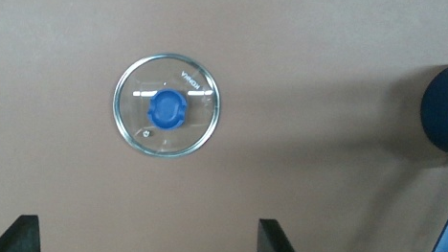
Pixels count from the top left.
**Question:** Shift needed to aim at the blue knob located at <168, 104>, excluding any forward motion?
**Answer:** right by 0.3 cm / up by 2.1 cm

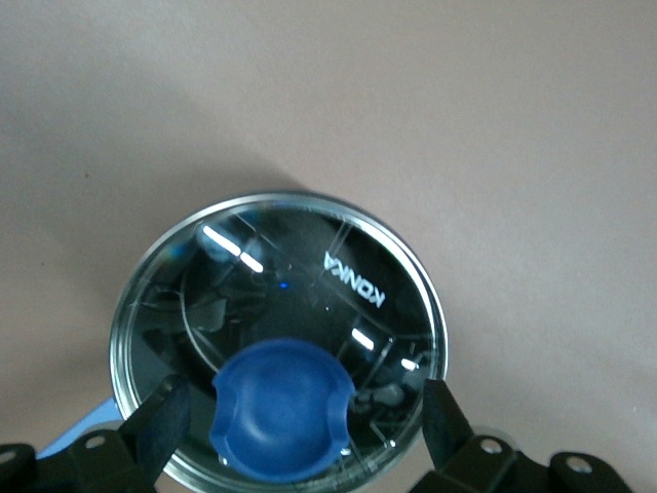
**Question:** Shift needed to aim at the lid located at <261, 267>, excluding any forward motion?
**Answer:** left by 3.1 cm / up by 4.6 cm

